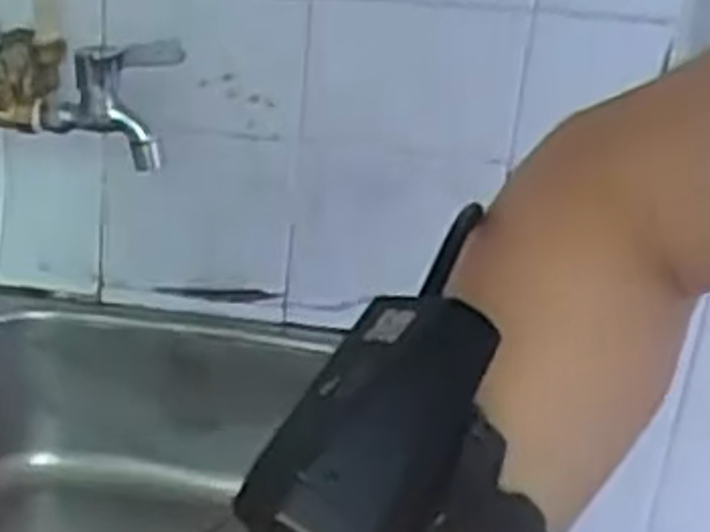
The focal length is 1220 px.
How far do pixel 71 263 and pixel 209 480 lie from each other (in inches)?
8.01

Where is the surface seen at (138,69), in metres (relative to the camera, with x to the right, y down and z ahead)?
(-0.132, -0.120, 0.738)

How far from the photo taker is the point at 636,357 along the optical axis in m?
0.330

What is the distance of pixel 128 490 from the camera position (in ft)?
3.162

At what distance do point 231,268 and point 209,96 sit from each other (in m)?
0.137

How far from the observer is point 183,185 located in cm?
89.2

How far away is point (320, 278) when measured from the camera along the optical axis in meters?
0.947

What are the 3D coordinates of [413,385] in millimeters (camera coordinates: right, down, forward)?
(13, 27, 286)

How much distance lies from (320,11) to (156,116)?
0.139m

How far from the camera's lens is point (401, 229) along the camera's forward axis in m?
0.956

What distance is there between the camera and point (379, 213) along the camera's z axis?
94.3 cm

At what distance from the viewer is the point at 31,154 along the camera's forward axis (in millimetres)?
837

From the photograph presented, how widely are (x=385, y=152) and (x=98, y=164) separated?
215 millimetres

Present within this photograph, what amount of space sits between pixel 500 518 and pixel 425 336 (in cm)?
5.0

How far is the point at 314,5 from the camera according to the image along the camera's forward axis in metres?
0.873

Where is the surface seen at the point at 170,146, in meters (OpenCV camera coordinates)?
(-0.132, -0.086, 0.871)

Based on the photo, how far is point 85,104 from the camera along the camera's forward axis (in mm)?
738
